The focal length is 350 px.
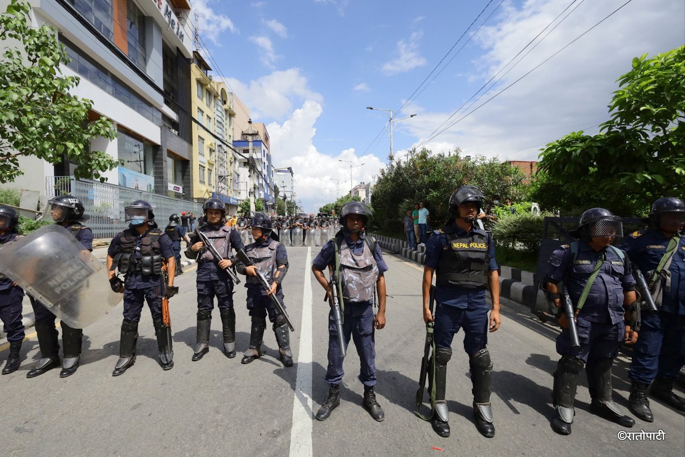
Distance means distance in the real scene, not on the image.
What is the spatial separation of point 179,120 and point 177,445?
35032 mm

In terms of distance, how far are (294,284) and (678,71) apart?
7404mm

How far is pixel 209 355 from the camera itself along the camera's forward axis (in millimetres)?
4082

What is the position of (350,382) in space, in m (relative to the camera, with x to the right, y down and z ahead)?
(0.07, 1.50, 3.40)

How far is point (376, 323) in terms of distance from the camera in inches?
116

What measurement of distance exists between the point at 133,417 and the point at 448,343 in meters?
2.57

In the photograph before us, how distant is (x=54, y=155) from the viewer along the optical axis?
182 inches

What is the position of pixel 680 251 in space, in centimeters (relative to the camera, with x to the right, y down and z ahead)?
(301, 21, 312)

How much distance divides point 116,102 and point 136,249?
22172mm

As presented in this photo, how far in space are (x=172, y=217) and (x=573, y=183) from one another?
8.65m

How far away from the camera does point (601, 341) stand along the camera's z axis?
289 cm

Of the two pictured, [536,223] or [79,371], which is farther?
[536,223]

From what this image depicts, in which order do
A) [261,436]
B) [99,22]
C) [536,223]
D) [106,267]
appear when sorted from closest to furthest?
[261,436] < [106,267] < [536,223] < [99,22]

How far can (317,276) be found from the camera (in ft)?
10.3

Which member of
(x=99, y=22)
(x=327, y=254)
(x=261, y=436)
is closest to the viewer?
(x=261, y=436)

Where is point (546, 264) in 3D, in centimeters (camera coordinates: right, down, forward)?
(321, 57, 551)

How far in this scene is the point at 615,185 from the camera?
198 inches

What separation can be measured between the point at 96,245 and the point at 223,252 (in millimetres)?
12044

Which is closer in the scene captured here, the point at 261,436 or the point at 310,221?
the point at 261,436

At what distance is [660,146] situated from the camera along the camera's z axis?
490cm

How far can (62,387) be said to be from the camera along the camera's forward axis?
10.7 feet

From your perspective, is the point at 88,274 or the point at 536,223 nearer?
the point at 88,274

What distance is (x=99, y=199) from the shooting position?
14.4m
